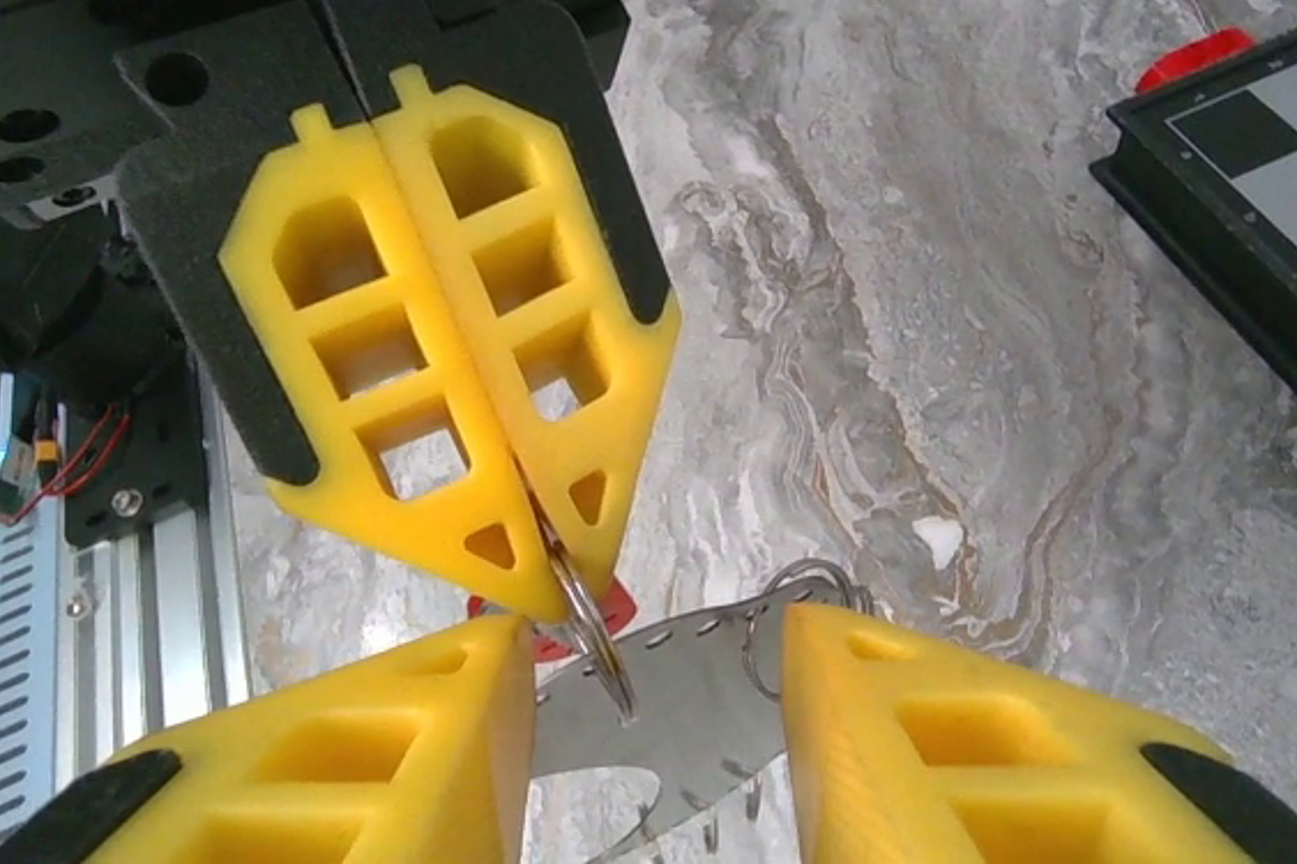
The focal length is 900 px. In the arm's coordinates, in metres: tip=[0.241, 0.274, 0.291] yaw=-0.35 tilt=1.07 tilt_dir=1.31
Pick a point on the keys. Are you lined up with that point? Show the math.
Keys: pixel (586, 616)
Where the gripper would land if lowered vertically: (785, 858)
Error right in the image ~ -0.010 m
Error up in the image ~ 0.007 m
Image right, in the arm's axes = (cos(yaw), sin(yaw)) = (cos(-0.35), sin(-0.35)) = (0.939, -0.343)
Image up, in the arm's axes = (-sin(yaw), cos(yaw)) = (0.343, 0.939)
Move = error right * image right + error up * image up = -0.010 * (0.939, -0.343) + 0.007 * (0.343, 0.939) = (-0.007, 0.010) m
New position = tip + move = (0.241, 0.274) + (-0.007, 0.010) = (0.234, 0.284) m
Distance to move = sqrt((-0.007)**2 + 0.010**2) = 0.012 m
Lined up (within 0.02 m)? 0.012 < 0.02, so yes
